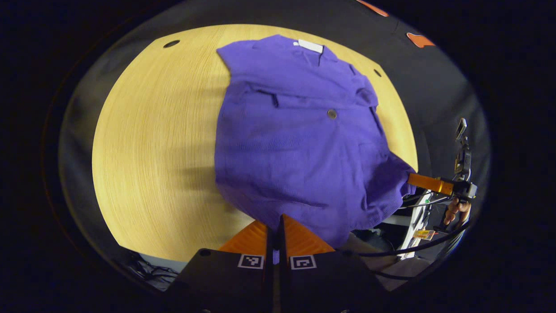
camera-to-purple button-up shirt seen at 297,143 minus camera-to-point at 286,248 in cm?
18.7

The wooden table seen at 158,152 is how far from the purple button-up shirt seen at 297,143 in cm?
25.7

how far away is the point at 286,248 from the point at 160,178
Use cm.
23.3

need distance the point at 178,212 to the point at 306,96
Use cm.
35.8

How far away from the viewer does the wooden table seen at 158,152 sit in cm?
18.6

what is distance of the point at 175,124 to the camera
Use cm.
20.0

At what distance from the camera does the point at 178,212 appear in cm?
18.4

